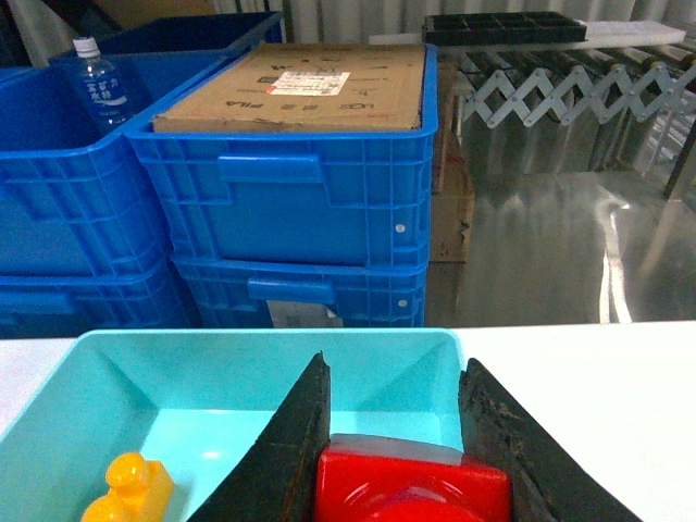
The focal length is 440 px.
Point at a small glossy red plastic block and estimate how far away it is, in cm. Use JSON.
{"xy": [381, 479], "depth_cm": 7.2}
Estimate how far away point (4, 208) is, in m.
0.457
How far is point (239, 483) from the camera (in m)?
0.064
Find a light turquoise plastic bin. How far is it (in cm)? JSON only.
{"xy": [187, 397], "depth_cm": 41.2}
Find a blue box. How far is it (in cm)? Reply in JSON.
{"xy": [312, 198], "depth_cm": 45.7}
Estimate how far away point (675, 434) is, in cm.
38.7
